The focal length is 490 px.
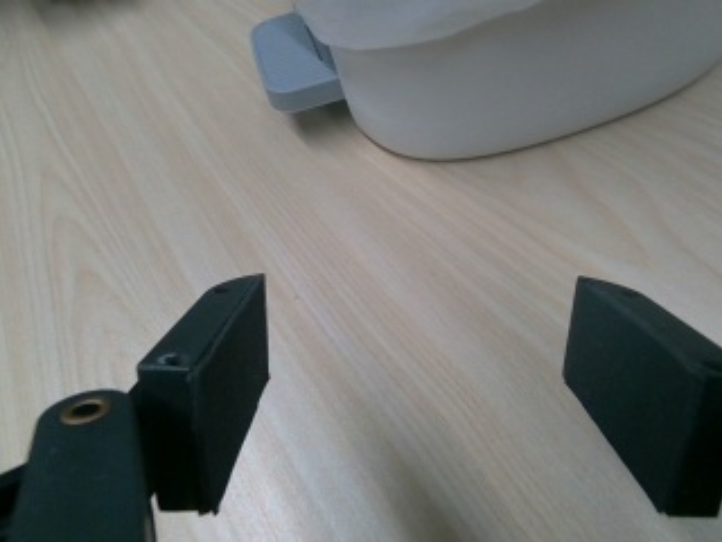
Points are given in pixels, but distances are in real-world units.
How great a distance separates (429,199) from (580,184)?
5.8 cm

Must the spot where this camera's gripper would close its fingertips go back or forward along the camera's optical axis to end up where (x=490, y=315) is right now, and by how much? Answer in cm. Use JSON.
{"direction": "forward", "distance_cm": 5.0}

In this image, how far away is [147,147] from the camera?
250 millimetres

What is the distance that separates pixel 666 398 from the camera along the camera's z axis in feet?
0.23

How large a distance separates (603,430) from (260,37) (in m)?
0.22

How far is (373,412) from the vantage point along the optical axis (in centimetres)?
15.1

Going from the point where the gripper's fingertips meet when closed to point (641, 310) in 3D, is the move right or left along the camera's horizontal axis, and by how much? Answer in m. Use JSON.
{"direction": "right", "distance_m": 0.037}

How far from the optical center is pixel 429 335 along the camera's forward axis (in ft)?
0.53

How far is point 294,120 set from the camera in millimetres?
241

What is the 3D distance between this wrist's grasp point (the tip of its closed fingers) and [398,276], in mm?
66

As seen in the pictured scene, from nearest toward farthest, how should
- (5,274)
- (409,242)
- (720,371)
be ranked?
(720,371)
(409,242)
(5,274)

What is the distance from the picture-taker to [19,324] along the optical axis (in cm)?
19.9

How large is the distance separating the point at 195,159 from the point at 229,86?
2.21 inches

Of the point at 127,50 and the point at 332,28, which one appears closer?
the point at 332,28

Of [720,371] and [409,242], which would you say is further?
[409,242]

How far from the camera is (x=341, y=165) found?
217mm

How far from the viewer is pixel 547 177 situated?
0.19 meters

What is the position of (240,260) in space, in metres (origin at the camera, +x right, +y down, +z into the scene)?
(-0.048, -0.004, 0.196)

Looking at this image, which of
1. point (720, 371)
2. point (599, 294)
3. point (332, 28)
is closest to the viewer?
point (720, 371)

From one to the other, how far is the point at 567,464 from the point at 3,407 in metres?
0.19

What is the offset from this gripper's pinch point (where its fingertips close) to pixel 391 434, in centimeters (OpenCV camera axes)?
(-0.2, 4.0, 3.4)

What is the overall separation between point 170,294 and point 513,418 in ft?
0.44

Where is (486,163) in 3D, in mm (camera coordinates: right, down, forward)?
(52, -44, 202)

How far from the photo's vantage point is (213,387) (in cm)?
7.1

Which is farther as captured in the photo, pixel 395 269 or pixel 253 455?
pixel 395 269

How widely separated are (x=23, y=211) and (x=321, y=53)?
0.538 feet

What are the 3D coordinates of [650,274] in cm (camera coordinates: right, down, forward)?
(9.6, 0.1, 16.0)
